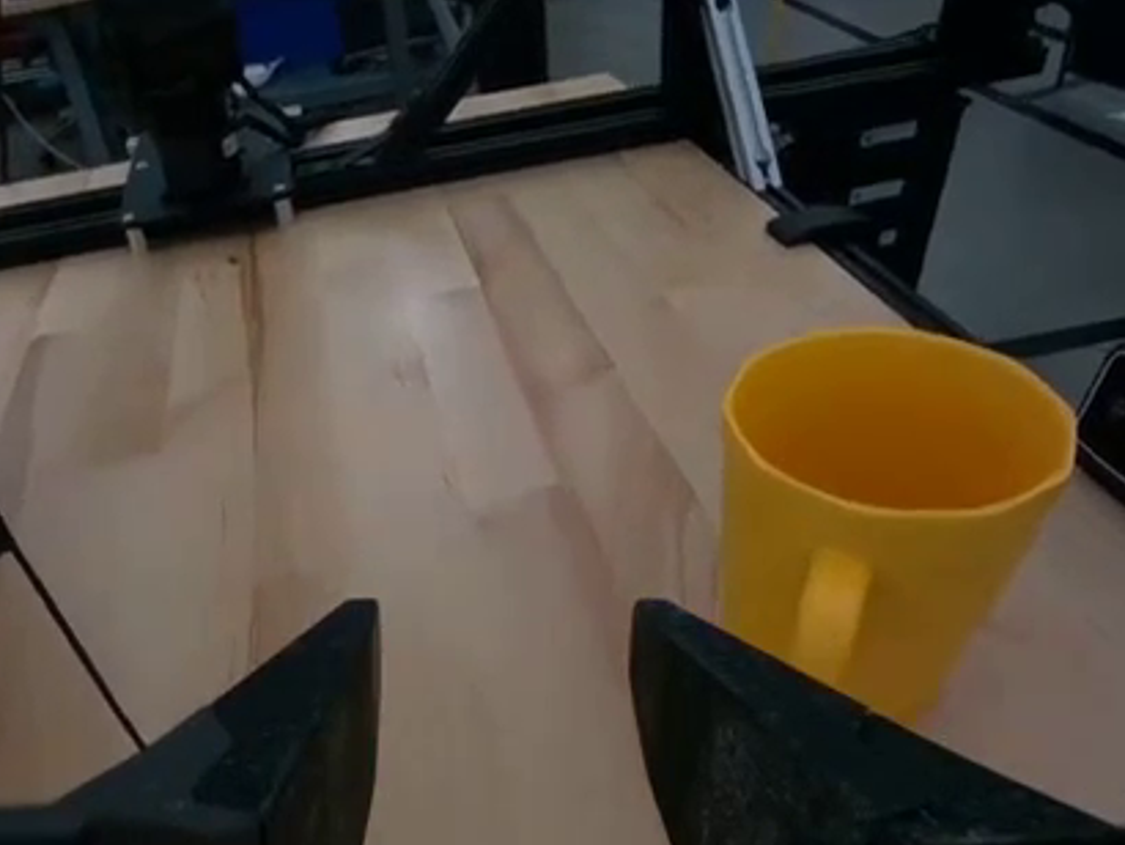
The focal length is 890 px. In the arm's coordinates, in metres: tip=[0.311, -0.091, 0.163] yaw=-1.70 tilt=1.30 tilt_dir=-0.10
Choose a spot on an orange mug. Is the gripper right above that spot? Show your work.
Orange mug: pixel (893, 514)
Spot straight below the gripper: below the picture
Offset right in the picture ≈ 0.093 m
Offset up in the picture ≈ 0.092 m
Picture right, in the arm's axes = (cos(yaw), sin(yaw)) = (cos(-1.70), sin(-1.70)) = (-0.129, -0.992)
Picture up, in the arm's axes = (-sin(yaw), cos(yaw)) = (0.992, -0.129)
Move = offset right × picture right + offset up × picture up = 0.093 × (-0.129, -0.992) + 0.092 × (0.992, -0.129) = (0.079, -0.104) m
New position = tip + move = (0.311, -0.091) + (0.079, -0.104) = (0.390, -0.195) m
Length of the move = √(0.079² + (-0.104)²) = 0.131 m
Lined up (within 0.02 m)? 0.131 ≥ 0.02, so no
